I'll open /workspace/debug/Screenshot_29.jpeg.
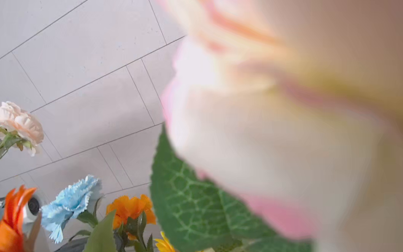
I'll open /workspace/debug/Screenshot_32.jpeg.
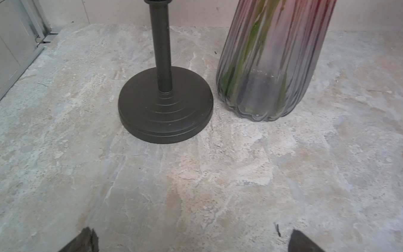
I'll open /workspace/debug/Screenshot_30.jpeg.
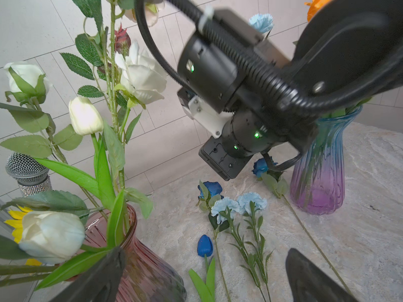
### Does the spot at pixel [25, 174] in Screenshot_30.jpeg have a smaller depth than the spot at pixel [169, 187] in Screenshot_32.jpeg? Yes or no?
No.

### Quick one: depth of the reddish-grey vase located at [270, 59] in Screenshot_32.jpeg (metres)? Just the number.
0.190

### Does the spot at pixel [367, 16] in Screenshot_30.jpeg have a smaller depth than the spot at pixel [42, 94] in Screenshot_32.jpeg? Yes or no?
Yes.

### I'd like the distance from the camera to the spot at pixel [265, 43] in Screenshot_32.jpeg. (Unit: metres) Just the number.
0.183

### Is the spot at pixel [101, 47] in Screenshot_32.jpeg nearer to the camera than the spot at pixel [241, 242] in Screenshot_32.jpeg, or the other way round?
spot at pixel [241, 242] in Screenshot_32.jpeg

